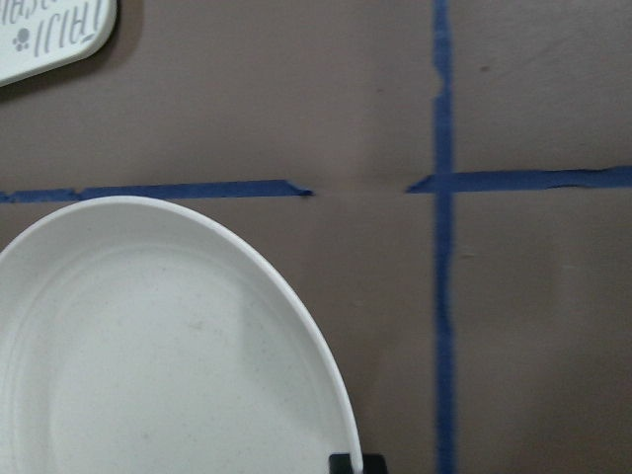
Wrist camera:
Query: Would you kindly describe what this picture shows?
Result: A round white dish and part of another white object with raised markings are on a brown surface marked with strips of blue tape.
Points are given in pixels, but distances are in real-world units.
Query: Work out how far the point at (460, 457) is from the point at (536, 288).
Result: 9.2 centimetres
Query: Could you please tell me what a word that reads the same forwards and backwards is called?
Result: It is called a palindrome.
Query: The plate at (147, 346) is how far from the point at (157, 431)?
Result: 3.9 centimetres
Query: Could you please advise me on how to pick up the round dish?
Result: Grip it gently by the rim.
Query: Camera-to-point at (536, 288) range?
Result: 21.9 centimetres
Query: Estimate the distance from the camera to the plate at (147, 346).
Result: 20.9 centimetres
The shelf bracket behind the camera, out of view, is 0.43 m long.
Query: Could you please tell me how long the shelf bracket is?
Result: The shelf bracket is 0.43 m long.
